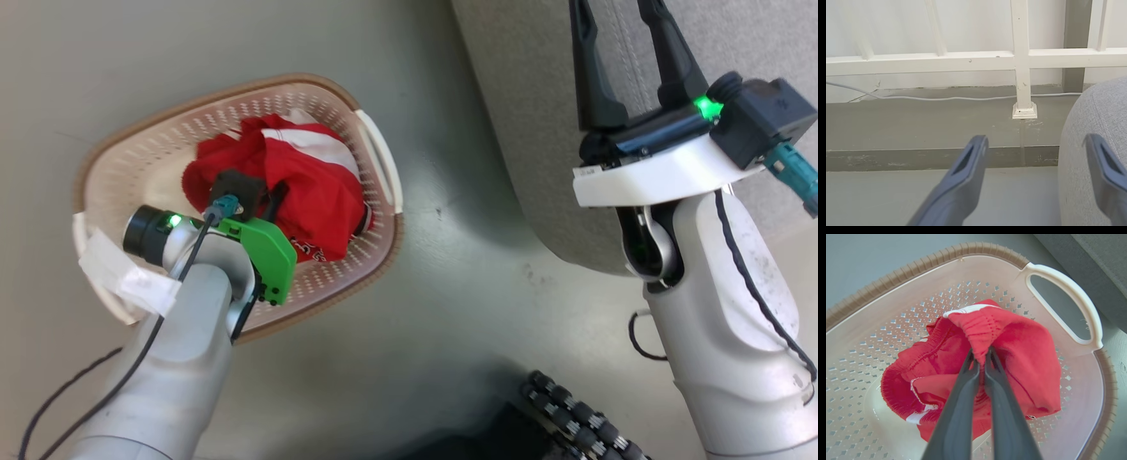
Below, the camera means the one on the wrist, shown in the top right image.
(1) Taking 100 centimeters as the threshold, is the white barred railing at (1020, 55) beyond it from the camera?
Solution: no
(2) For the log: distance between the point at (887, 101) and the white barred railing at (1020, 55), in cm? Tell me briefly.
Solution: Between the point at (887, 101) and the white barred railing at (1020, 55), the distance is 48.7 centimeters.
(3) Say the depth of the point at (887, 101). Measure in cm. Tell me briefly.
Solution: The depth of the point at (887, 101) is 86.8 centimeters.
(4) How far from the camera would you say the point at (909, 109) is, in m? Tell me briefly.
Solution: From where the picture was taken, the point at (909, 109) is about 0.812 meters away.
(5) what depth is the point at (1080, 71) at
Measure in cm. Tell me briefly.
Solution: The depth of the point at (1080, 71) is 76.6 centimeters.
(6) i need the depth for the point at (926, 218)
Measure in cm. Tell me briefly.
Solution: The camera is separated from the point at (926, 218) by 6.9 centimeters.
